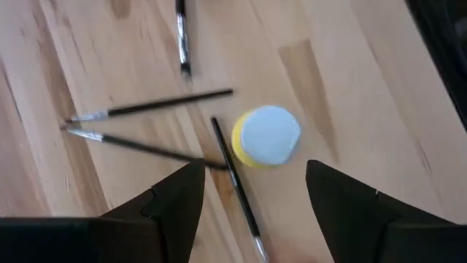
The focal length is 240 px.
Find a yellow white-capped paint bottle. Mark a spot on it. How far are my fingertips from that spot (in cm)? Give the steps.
Where the fingertips would meet: pixel (257, 174), depth ≈ 11.0 cm
Yellow white-capped paint bottle: pixel (266, 131), depth ≈ 10.9 cm
Forward = object depth - fingertip depth = 10.9 - 11.0 = -0.1 cm
Right of the fingertips ≈ 0.4 cm
Down from the fingertips ≈ -2.0 cm
Straight-line distance = √(forward² + right² + down²) = √((-0.1)² + 0.4² + (-2.0)²) = 2.0 cm
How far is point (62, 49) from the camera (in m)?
0.206
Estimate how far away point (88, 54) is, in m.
0.207
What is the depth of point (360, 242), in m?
0.067
